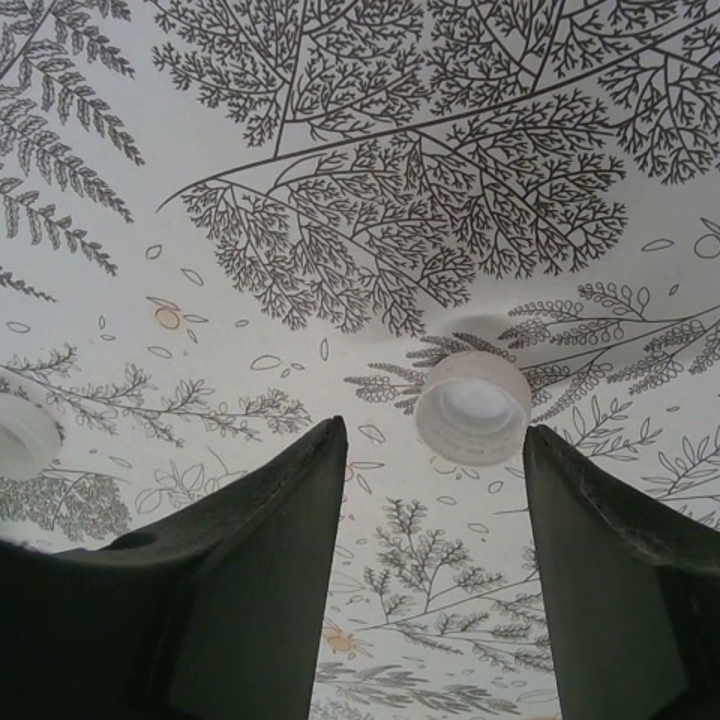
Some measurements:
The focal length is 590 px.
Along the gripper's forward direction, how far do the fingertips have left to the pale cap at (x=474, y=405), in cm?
1.2
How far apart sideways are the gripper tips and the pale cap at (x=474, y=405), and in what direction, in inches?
0.4 to the right
